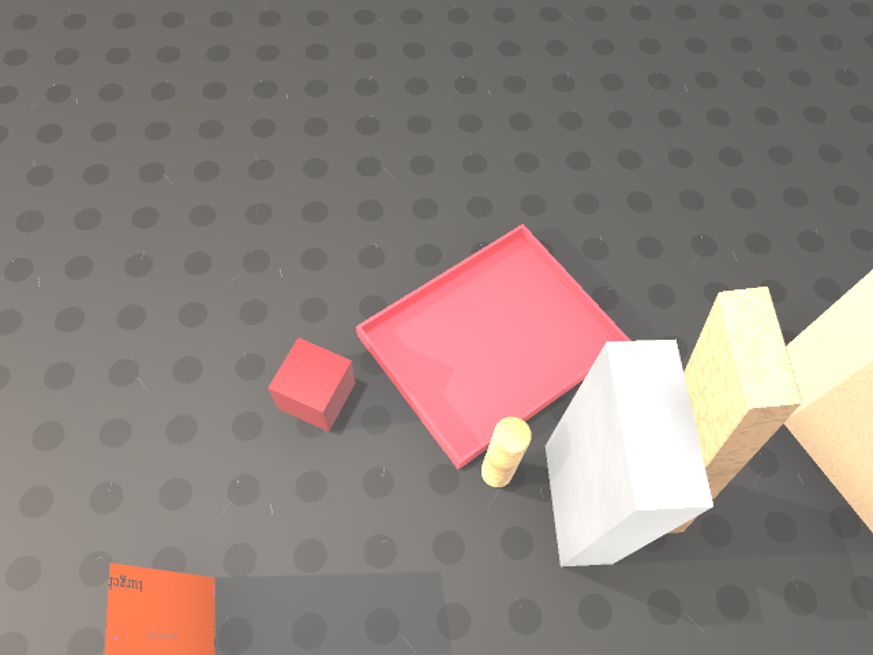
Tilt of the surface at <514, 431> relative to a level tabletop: 0°
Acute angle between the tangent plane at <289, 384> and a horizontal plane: 0°
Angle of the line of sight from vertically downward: 26°
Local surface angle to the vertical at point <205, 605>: 19°
